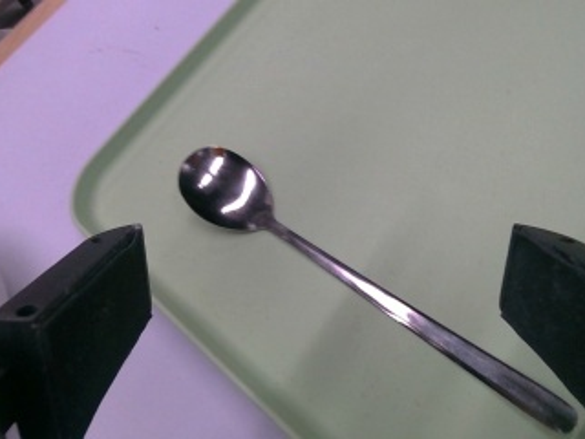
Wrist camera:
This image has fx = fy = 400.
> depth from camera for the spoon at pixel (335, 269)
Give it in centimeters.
Estimated at 17.0 cm.
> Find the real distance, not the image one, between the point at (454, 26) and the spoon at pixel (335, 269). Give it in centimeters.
That's roughly 14.4 cm.
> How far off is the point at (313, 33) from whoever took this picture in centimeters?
Depth: 23.8 cm.
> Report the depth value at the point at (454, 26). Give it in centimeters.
Somewhere near 20.8 cm.
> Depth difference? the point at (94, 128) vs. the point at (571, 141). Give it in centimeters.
The point at (94, 128) is 9.9 cm farther back.
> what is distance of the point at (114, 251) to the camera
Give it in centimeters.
The camera is 8.1 cm from the point at (114, 251).
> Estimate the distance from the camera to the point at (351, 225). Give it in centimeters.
17.7 cm, roughly.
